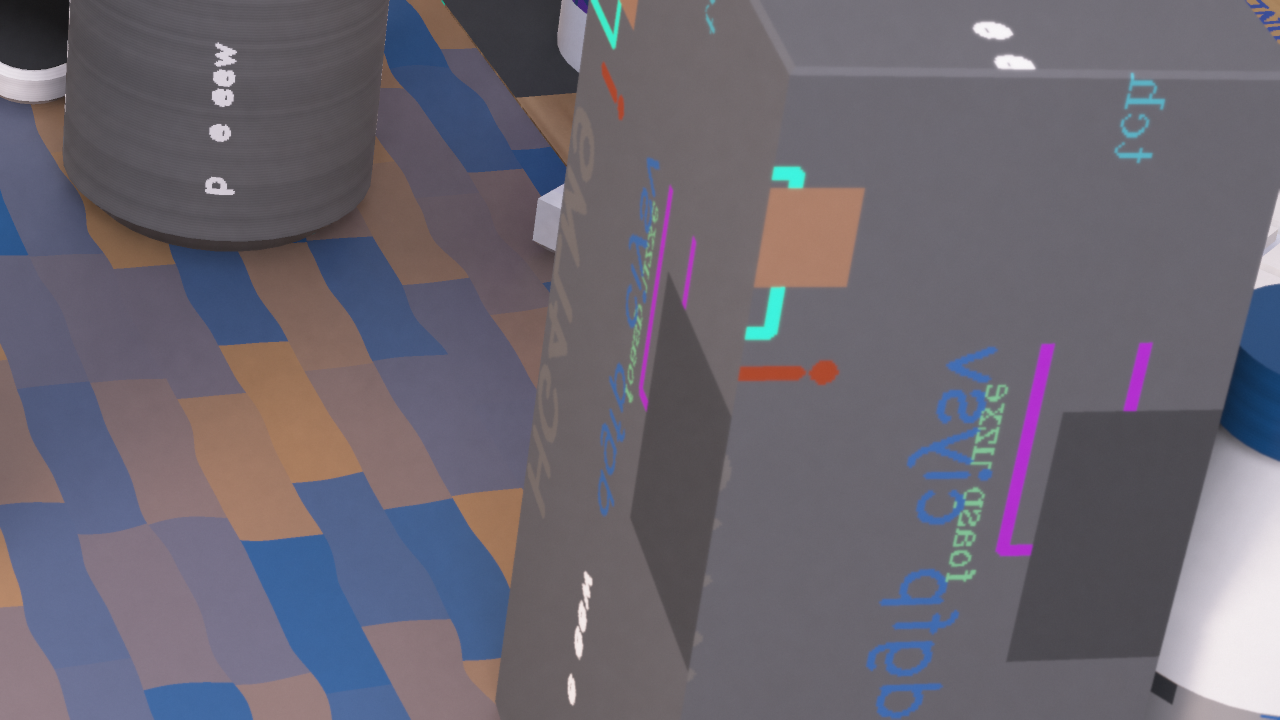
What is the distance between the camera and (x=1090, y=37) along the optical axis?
44.5cm

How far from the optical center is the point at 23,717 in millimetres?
577

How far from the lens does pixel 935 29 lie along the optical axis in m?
0.442

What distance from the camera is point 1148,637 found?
0.491m

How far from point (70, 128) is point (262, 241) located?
4.6cm

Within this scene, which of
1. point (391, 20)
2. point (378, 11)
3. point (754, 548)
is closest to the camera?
point (754, 548)

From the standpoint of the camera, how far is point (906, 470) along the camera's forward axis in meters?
0.465

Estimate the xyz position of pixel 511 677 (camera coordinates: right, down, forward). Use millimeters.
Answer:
(-21, 53, 583)

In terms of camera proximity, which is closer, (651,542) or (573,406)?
(651,542)

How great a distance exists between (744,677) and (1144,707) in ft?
0.200

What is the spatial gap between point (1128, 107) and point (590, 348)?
115mm

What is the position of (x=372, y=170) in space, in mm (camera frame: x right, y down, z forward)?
(-57, -41, 748)

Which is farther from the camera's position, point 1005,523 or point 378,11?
point 378,11

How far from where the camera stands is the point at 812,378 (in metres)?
0.453

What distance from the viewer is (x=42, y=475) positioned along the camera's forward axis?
0.637 metres

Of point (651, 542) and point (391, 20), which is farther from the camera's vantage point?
point (391, 20)

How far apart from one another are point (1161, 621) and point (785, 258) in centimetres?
8.8

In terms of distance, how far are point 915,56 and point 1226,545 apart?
0.325 feet

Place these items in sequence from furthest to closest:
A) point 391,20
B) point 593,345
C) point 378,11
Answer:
point 391,20 → point 378,11 → point 593,345

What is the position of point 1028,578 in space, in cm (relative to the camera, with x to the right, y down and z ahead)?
(5.3, 3.0, 48.0)

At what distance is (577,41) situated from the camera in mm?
795

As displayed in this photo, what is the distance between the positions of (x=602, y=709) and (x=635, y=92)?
0.306 ft

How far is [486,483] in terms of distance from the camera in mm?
653
